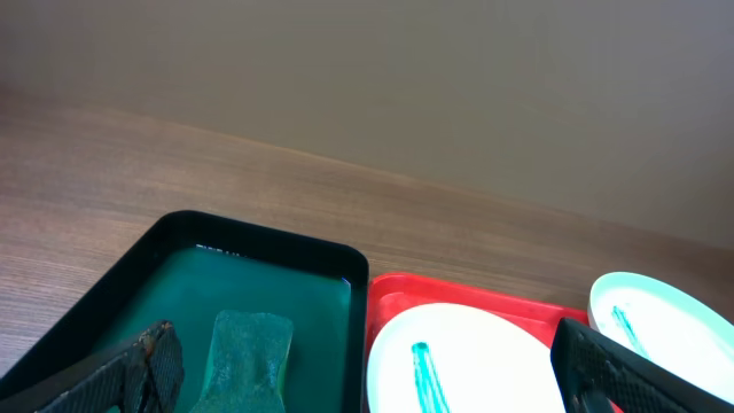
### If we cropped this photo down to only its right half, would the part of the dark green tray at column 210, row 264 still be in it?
No.

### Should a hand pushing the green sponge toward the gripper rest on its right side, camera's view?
No.

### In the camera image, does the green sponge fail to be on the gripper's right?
Yes.

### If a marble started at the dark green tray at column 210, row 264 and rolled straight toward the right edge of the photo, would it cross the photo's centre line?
Yes.

